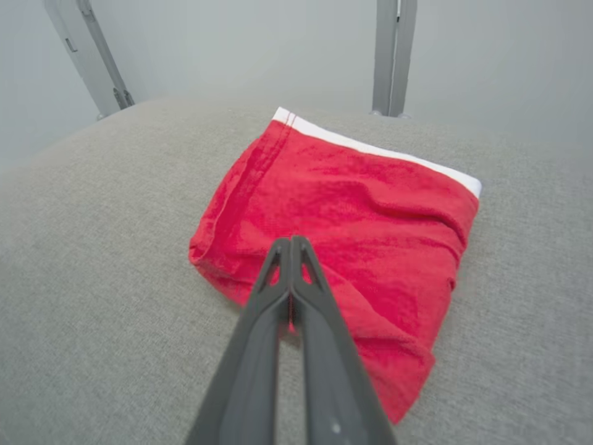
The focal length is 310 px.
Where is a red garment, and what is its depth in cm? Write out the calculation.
Position in the image: (382, 206)
Edges: (214, 193), (447, 306)
Span in the image = sqrt((447 - 214)^2 + (306 - 193)^2) = 259 px
True span ≈ 15.5 cm
Depth = focal length * true span / span in the image = 310 * 15.5 / 259 = 18.6 cm
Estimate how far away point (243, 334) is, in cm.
6.8
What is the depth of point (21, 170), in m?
0.453
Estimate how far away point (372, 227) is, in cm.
19.5
